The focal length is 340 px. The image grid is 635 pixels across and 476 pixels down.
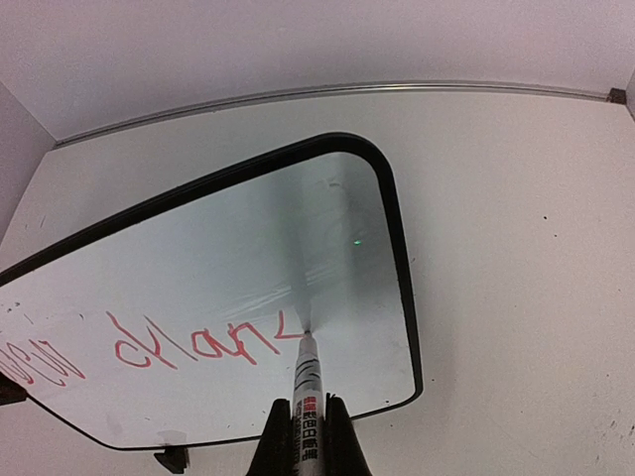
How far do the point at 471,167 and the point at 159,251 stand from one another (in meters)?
0.331

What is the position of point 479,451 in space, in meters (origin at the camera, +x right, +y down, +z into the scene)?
(0.136, 0.169, 0.215)

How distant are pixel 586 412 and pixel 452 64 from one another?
44.7cm

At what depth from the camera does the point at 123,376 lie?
174 mm

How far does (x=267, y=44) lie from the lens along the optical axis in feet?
1.395

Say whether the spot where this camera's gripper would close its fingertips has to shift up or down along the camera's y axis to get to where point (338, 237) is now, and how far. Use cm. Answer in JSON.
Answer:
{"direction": "up", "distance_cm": 5.2}

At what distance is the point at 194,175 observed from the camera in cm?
43.0

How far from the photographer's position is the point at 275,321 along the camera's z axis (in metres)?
0.156

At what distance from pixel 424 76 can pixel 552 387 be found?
1.385ft

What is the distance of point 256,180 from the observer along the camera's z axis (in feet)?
0.364

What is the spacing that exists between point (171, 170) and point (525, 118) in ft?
1.581

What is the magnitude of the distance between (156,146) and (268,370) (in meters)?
0.434

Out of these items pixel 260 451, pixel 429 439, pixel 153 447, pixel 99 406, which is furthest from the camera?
pixel 153 447

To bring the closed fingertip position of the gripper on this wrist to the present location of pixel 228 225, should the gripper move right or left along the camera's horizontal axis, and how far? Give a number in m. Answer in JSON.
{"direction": "left", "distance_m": 0.032}

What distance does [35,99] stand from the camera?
0.525 metres

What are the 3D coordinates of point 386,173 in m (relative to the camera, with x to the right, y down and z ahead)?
(0.026, -0.023, 0.115)

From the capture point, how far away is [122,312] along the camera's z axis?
0.467 feet

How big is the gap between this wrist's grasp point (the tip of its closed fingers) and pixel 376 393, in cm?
13.7

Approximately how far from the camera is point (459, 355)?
25.7 cm

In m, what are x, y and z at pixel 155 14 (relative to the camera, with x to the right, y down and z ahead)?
(-0.221, -0.323, 0.381)

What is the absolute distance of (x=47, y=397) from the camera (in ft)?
0.602

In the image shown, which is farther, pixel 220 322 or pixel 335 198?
pixel 220 322

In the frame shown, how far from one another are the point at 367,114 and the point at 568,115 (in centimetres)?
28.0

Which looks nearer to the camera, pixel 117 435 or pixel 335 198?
pixel 335 198

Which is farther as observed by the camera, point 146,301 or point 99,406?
point 99,406

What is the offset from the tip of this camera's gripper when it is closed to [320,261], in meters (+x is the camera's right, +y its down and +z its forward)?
(0.002, -0.043, 0.043)

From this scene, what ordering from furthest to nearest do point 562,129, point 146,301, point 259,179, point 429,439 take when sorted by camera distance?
point 562,129
point 429,439
point 146,301
point 259,179
